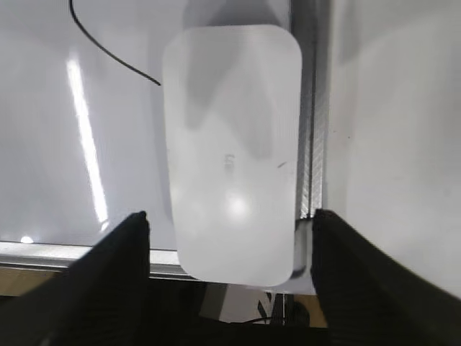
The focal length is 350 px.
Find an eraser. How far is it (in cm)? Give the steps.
Position in the image: (230, 151)
Opposite edges: (232, 26), (232, 282)
Apparent size = 282 - 26 = 256 px
Actual size ≈ 13.4 cm
Depth = focal length * actual size / apparent size = 350 * 13.4 / 256 = 18.3 cm
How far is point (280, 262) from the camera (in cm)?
18.7
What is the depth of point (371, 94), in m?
0.183
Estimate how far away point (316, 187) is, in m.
0.199
